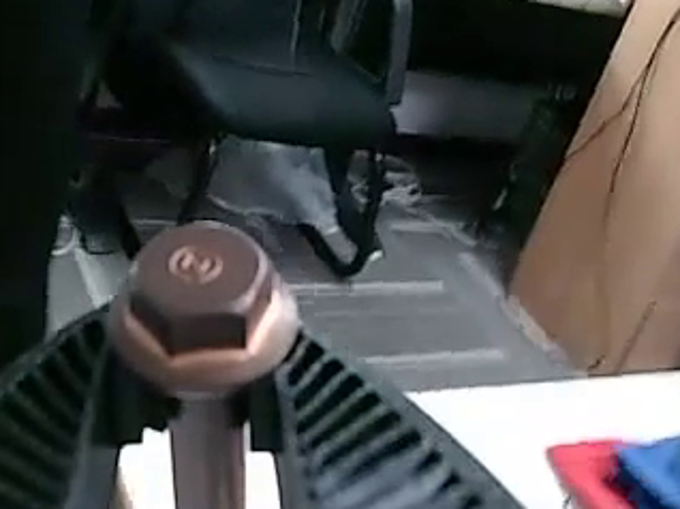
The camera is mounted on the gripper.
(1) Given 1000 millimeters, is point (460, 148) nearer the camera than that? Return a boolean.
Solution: false
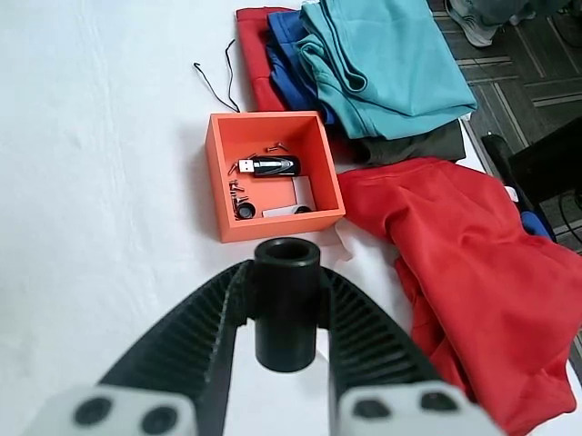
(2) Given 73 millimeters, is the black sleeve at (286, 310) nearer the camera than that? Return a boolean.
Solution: false
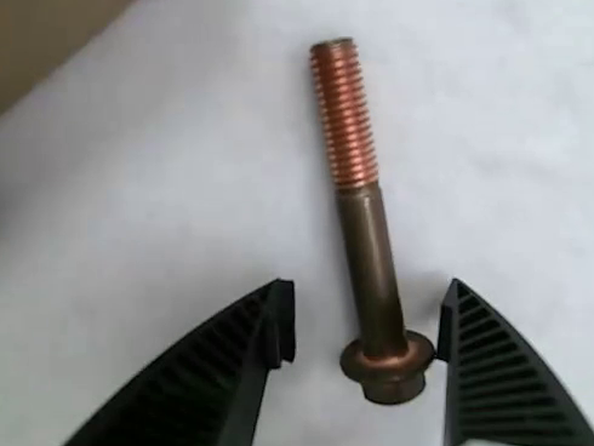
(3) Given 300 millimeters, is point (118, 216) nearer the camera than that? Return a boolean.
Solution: true
